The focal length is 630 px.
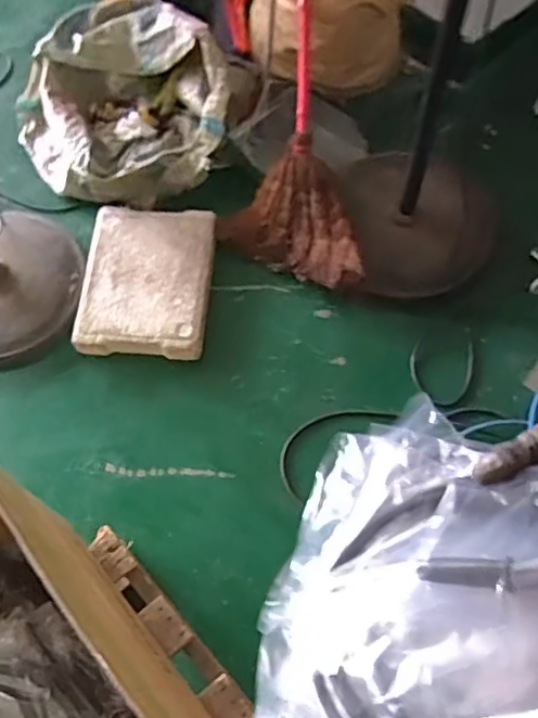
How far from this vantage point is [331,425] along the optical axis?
1.354 meters

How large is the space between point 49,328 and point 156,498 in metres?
0.481

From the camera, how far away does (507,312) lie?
1.486m

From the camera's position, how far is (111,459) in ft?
4.352

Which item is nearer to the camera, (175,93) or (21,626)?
(21,626)

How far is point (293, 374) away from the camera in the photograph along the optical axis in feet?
4.660

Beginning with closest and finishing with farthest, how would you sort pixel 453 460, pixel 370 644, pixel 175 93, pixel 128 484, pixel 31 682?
pixel 370 644
pixel 453 460
pixel 31 682
pixel 128 484
pixel 175 93

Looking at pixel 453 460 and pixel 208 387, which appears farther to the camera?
pixel 208 387

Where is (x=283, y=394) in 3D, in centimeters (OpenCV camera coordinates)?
(3.2, 9.1, 139.3)

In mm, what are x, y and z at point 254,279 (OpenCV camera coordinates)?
(-35, -168, 1549)

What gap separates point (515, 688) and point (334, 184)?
1.310 m

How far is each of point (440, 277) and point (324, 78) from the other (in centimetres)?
61.4

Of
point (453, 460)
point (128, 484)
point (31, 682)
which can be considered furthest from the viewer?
point (128, 484)

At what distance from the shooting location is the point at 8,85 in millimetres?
1899

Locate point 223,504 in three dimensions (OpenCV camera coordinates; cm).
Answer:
(-9.4, 31.2, 127.5)

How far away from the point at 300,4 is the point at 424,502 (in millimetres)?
1352

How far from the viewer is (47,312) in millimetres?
1454

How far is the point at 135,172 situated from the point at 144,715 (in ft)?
4.240

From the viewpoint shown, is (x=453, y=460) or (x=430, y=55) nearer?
(x=453, y=460)

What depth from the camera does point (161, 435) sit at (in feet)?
4.427

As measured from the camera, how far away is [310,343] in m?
1.462

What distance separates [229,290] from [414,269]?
1.405ft

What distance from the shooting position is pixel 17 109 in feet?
6.176
